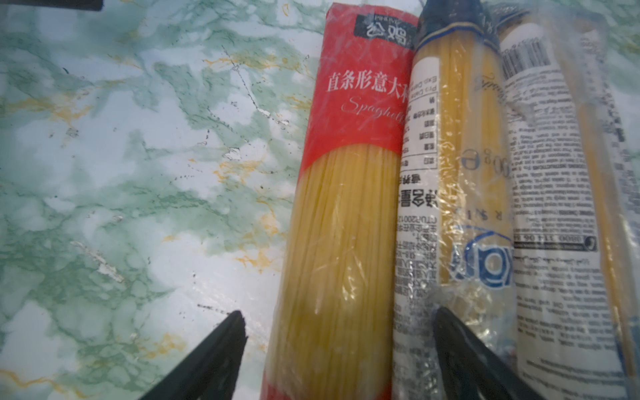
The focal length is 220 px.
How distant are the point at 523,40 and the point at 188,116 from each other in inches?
8.89

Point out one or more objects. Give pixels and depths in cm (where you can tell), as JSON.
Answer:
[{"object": "clear packs", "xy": [467, 173]}, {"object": "red pack", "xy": [346, 225], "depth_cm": 11.0}]

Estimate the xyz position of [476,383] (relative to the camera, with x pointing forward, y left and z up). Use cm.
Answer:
(6.7, -4.2, -5.3)

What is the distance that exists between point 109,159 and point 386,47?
0.658ft

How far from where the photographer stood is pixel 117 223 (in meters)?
0.15

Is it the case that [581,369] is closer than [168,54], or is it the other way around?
[581,369]

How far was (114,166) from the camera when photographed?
15.7cm

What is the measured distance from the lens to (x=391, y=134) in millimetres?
120

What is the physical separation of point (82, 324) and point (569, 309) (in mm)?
265

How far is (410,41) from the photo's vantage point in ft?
0.45

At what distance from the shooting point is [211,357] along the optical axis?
0.07 meters

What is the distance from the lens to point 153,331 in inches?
5.29

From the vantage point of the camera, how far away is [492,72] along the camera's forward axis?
11.3 centimetres

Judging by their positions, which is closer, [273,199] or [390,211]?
[390,211]

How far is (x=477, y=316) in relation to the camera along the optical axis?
9.7 cm

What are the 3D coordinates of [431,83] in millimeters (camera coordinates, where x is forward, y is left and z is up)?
(111, -46, 52)

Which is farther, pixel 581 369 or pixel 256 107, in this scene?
pixel 256 107

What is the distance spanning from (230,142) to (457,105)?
0.468 ft
